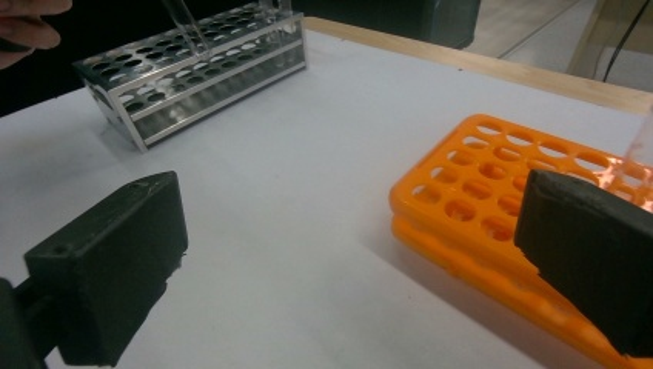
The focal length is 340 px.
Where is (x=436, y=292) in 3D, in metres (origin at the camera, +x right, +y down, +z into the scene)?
(0.070, 0.069, 0.212)

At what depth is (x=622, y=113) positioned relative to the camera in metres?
0.33

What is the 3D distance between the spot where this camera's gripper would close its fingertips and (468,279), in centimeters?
12.6

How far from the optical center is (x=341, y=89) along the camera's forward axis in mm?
413

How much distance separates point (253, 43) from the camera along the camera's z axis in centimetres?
40.5

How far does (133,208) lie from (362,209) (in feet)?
0.69

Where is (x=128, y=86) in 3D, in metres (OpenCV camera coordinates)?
(-0.185, -0.091, 0.311)

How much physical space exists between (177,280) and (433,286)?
174 mm

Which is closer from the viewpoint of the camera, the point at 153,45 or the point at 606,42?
the point at 153,45

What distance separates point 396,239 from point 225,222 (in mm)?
136

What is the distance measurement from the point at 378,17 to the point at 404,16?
0.12 m

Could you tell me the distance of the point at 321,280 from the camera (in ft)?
0.74

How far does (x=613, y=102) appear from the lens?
0.38 m

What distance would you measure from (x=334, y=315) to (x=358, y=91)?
11.07 inches

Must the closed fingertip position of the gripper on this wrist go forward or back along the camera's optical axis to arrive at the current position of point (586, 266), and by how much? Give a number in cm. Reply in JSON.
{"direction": "back", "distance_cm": 4.4}

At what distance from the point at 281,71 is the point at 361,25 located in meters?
1.20

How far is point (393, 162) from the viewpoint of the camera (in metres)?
0.31

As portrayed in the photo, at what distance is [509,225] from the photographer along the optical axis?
185mm

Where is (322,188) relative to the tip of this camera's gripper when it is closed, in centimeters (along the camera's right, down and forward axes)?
(-1.2, -0.3, 17.7)

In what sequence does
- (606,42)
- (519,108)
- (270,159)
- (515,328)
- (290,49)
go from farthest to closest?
(606,42)
(290,49)
(519,108)
(270,159)
(515,328)

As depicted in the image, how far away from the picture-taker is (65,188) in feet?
1.04

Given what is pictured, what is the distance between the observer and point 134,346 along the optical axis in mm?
202

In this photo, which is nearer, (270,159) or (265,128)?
(270,159)

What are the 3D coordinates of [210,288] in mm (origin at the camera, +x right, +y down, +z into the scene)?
(-79, 71, 228)

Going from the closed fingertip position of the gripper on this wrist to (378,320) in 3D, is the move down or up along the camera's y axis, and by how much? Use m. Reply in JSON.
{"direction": "down", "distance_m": 0.076}

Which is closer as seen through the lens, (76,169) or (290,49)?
(76,169)

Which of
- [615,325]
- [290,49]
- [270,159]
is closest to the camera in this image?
[615,325]
